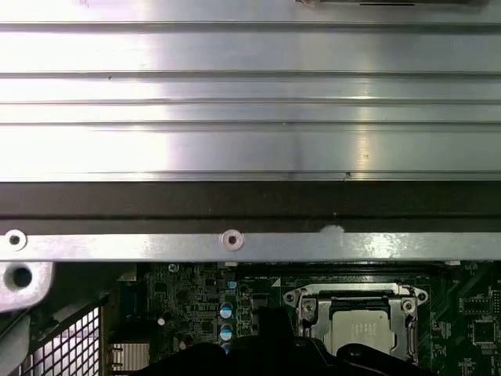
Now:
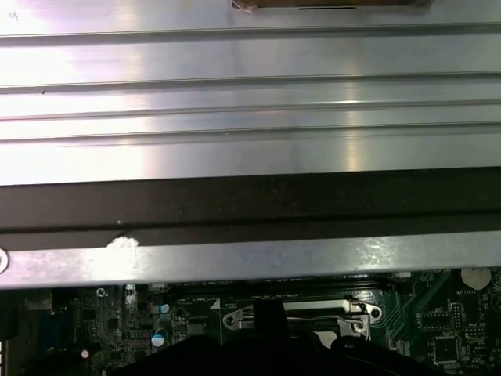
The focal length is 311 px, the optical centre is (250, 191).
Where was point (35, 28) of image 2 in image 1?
[105, 15]
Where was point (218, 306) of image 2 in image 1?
[278, 284]
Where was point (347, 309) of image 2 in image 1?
[396, 292]
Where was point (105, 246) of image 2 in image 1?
[318, 229]
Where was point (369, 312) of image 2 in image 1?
[417, 295]
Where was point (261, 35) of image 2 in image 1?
[321, 29]
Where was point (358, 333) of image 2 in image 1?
[406, 313]
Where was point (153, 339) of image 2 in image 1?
[222, 311]
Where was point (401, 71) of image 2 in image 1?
[454, 69]
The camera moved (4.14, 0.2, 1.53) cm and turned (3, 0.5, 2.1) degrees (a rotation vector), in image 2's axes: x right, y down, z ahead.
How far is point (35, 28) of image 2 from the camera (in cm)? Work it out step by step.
Match in image 1: (105, 15)
Lens distortion: small
With the camera's turn undone = (105, 15) rotated by (-3, -0.5, -2.1) degrees = (100, 41)
Shift in x = 100 - 35 = 65 px
Pixels from centre = 100 - 250 = -150 px
Depth = (focal length * move right - pixels from centre * move ahead) / shift = (311 * 4.14 - (-150) * 1.53) / 65 = (1287.54 - (-229.5)) / 65 = 1517.04 / 65 = 23.3 cm
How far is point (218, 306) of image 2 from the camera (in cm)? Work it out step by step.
Match in image 1: (278, 284)
Lens distortion: small
With the camera's turn undone = (278, 284) rotated by (-3, -0.5, -2.1) degrees = (279, 301)
Shift in x = 279 - 218 = 61 px
Pixels from centre = 279 - 250 = 29 px
Depth = (focal length * move right - pixels from centre * move ahead) / shift = (311 * 4.14 - 29 * 1.53) / 61 = (1287.54 - 44.37) / 61 = 1243.17 / 61 = 20.4 cm
